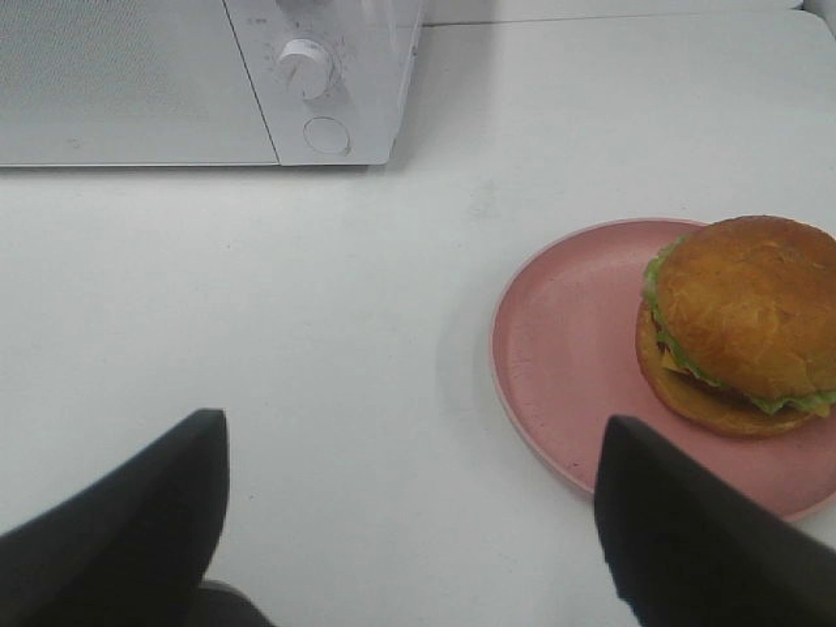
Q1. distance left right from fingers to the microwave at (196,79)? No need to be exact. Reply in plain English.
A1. I'd say 153 millimeters left.

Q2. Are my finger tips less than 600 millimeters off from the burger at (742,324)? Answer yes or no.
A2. Yes.

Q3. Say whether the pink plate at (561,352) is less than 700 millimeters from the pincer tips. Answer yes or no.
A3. Yes.

